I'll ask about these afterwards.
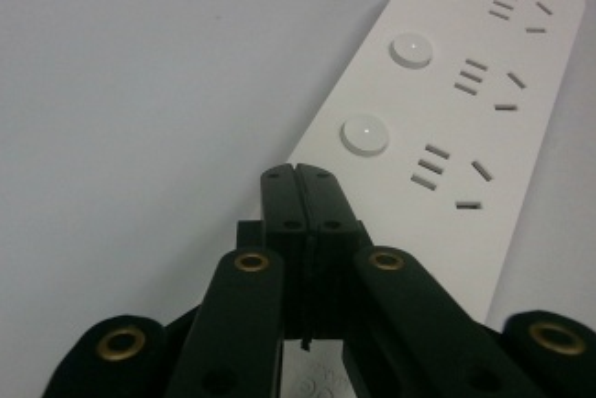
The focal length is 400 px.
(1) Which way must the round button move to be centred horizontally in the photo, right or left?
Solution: left
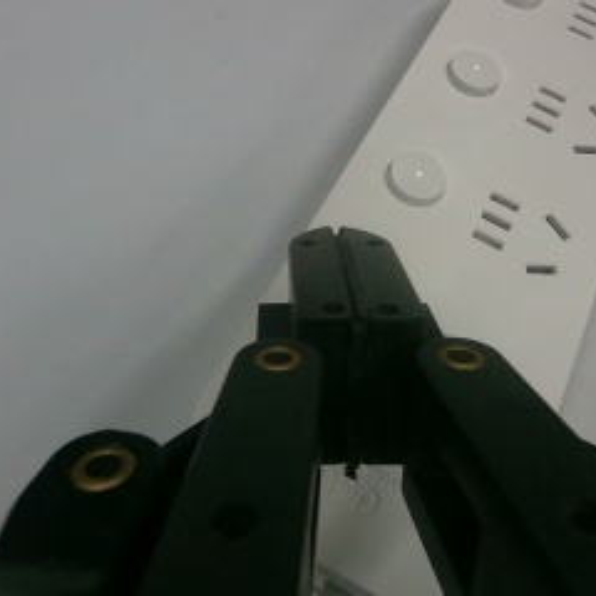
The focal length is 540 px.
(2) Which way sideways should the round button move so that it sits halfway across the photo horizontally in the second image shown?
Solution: left
